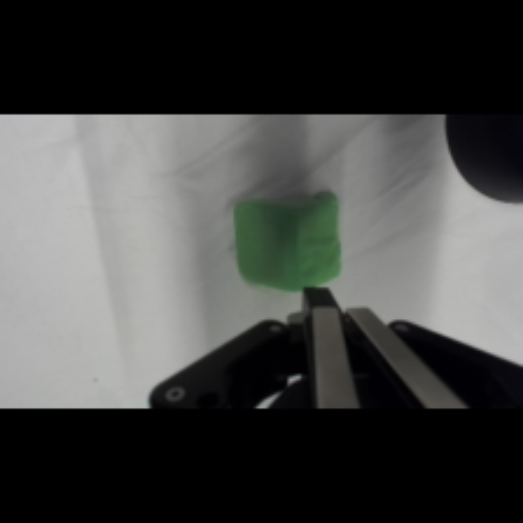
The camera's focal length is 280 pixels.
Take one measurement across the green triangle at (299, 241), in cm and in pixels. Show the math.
Actual size: about 9.7 cm
Opposite edges: (237, 246), (339, 239)
Size in the image = sqrt((339 - 237)^2 + (246 - 239)^2) = 102 px
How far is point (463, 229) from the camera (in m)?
0.283
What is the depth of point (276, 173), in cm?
26.5
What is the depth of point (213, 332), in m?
0.306
